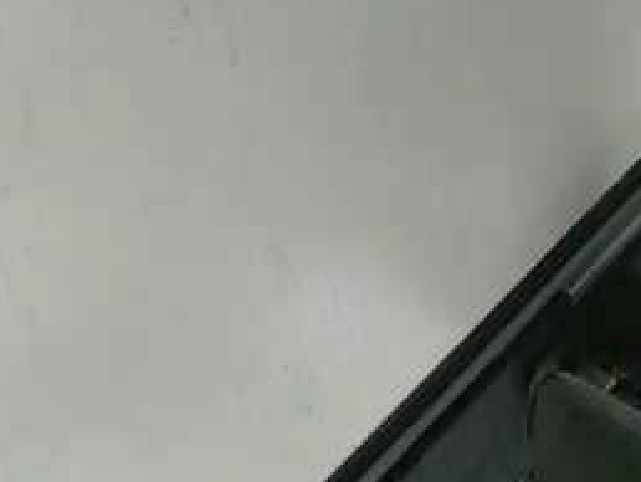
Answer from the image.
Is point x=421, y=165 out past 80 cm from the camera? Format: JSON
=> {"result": false}
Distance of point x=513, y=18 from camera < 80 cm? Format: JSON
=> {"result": true}
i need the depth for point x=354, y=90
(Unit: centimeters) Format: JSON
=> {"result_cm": 44.1}
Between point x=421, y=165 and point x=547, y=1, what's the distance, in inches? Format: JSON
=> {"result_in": 5.3}
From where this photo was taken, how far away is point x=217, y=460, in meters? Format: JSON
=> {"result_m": 0.411}
